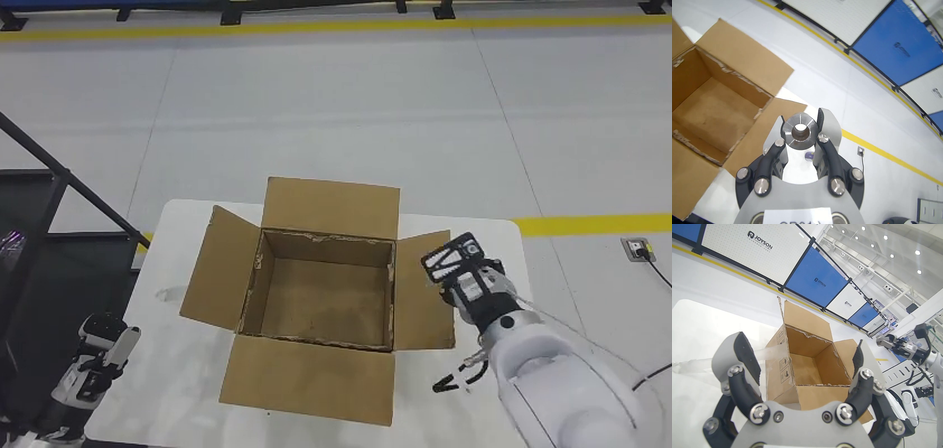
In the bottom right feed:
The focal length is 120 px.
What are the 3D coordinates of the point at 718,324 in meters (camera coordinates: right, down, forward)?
(-0.352, -0.046, 0.436)

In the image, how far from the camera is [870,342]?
4.674m

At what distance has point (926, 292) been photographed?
4729 mm

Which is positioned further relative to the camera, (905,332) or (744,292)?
(905,332)

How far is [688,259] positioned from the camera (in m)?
1.356

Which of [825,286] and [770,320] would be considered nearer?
[770,320]

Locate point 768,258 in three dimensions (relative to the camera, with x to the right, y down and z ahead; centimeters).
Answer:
(-69.7, -139.1, 199.7)

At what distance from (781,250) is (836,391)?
2.378 meters

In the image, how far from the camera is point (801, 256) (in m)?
2.161

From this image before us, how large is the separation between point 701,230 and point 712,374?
2279 millimetres

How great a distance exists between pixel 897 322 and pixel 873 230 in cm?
417.5

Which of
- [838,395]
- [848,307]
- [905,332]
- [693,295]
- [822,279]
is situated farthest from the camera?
[905,332]

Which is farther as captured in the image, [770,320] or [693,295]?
[770,320]

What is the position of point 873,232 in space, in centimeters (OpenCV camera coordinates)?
(281.0, -441.6, 468.3)

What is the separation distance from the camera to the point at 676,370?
273 millimetres

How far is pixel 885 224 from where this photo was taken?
13.441ft

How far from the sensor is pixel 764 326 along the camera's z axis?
23.54 inches

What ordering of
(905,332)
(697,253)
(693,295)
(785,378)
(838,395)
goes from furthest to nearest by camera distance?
1. (905,332)
2. (697,253)
3. (693,295)
4. (838,395)
5. (785,378)

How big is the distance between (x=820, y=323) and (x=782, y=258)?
2073mm

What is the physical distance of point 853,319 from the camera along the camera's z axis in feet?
14.107

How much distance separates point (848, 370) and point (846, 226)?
22.819 feet

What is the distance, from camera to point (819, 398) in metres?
0.322

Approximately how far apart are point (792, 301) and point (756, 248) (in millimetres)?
1128
